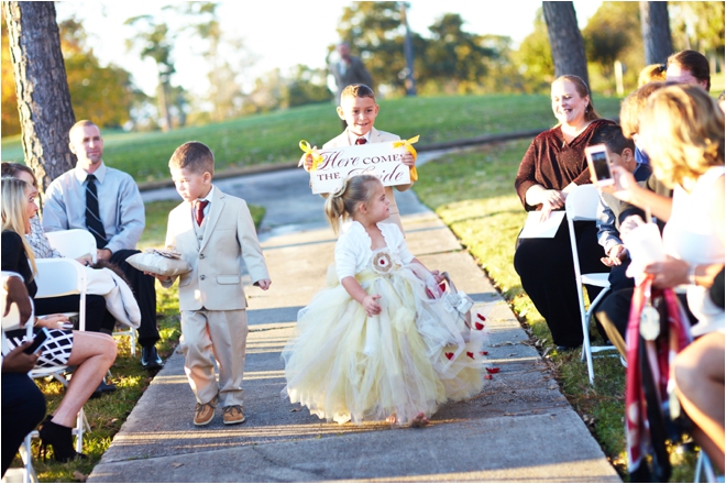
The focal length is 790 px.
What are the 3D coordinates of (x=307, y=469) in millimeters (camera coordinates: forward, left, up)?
(3959, 280, -1146)

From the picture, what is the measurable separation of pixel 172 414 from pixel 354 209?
70.6 inches

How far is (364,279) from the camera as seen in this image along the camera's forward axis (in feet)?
14.9

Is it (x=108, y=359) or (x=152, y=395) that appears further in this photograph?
(x=152, y=395)

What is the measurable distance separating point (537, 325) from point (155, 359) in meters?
2.96

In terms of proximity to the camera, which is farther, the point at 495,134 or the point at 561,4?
the point at 495,134

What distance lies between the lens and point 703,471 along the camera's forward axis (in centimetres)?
349

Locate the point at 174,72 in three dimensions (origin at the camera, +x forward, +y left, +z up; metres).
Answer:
(63.59, 15.28, 13.77)

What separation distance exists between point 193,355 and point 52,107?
4092 mm

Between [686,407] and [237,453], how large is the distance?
2311mm

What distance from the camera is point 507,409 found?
14.9ft

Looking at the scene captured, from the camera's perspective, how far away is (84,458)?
4.45 metres

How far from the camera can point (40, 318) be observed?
4605 mm

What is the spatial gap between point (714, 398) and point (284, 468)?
207 centimetres

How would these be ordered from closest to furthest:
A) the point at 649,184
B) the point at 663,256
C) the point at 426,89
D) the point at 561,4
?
the point at 663,256 < the point at 649,184 < the point at 561,4 < the point at 426,89

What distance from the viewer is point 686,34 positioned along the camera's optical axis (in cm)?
2500

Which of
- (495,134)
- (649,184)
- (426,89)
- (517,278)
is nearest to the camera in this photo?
(649,184)

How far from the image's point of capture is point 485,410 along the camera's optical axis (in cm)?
454

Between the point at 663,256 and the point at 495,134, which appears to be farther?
the point at 495,134

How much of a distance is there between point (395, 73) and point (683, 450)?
55.1m

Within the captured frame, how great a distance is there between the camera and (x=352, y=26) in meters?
58.4

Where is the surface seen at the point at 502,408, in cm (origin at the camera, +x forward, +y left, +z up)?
(456, -81, -97)

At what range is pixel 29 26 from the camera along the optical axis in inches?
303
